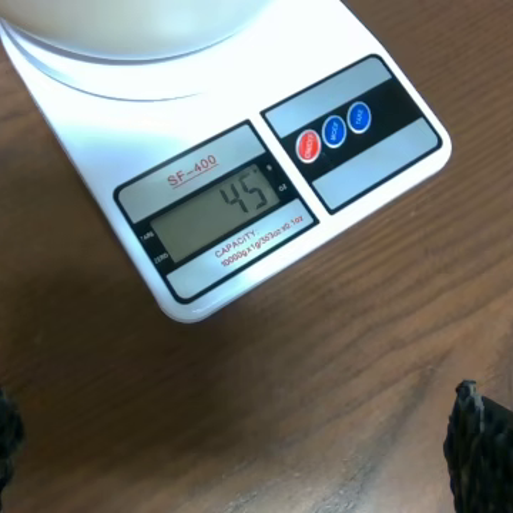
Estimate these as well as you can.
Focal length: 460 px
(1) How wide do my fingers need to spread to hold the display located at x=235, y=200, in mm? A rough figure will do.
Solution: 19 millimetres
(2) What distance is the display located at x=235, y=200 from the camera at, in mm? A rough figure will do.
Solution: 191 millimetres
(3) The white digital scale located at x=244, y=143 is how far from the camera, in mm? A rough figure will do.
Solution: 197 millimetres
(4) How long is the display located at x=235, y=200 please, in mm? A rough figure will do.
Solution: 51 millimetres
